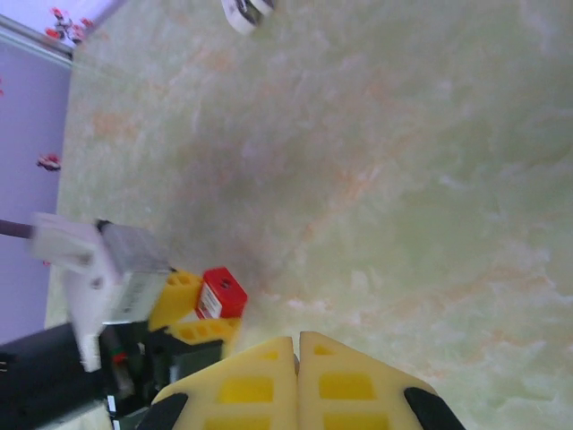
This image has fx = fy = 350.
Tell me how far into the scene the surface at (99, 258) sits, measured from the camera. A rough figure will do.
Around 18 cm.
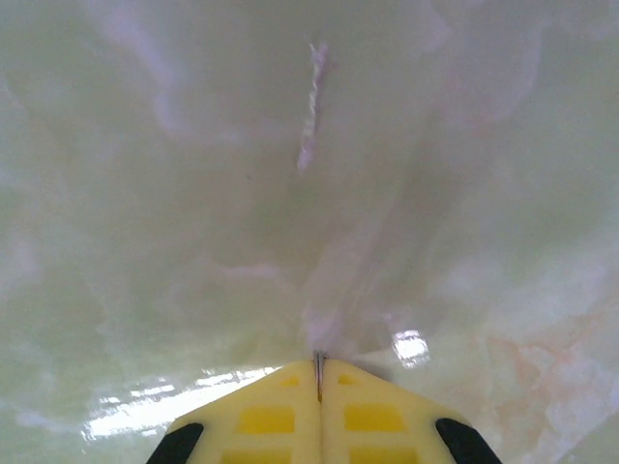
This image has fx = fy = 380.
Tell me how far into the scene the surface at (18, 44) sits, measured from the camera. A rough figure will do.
Around 8 cm.
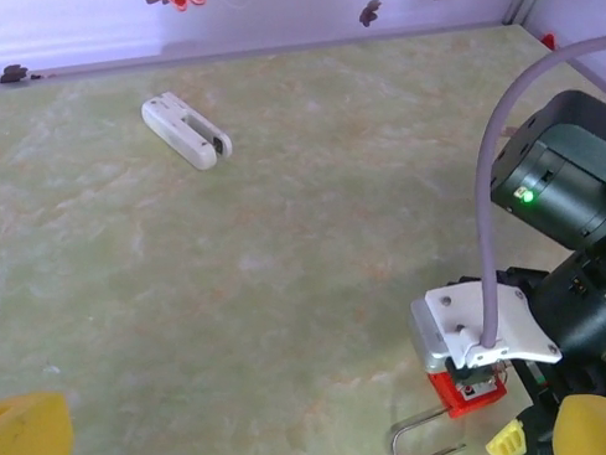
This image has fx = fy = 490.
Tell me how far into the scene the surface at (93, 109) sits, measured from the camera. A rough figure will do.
Around 54 cm.
